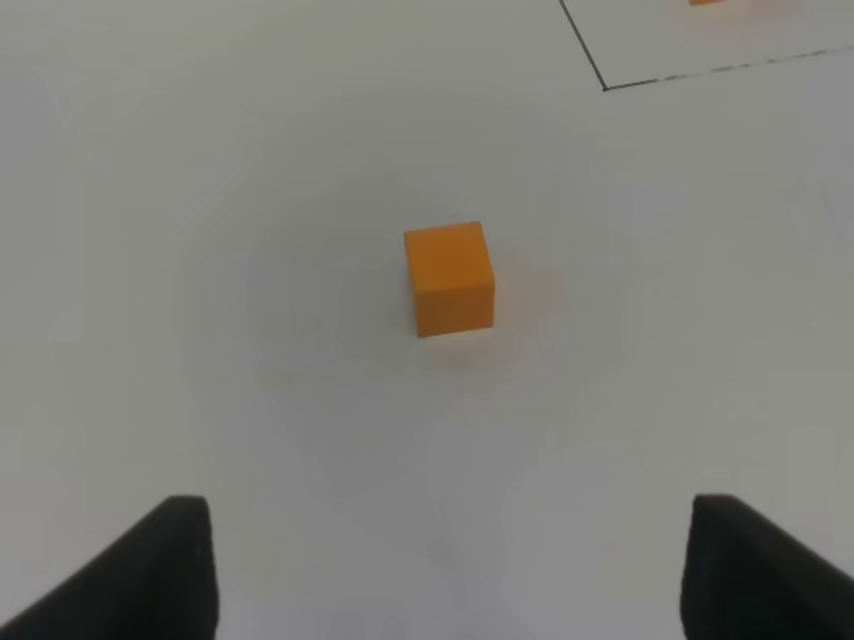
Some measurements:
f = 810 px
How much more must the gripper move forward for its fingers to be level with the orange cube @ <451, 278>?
Approx. 250 millimeters
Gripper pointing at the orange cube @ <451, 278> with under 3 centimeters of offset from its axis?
No
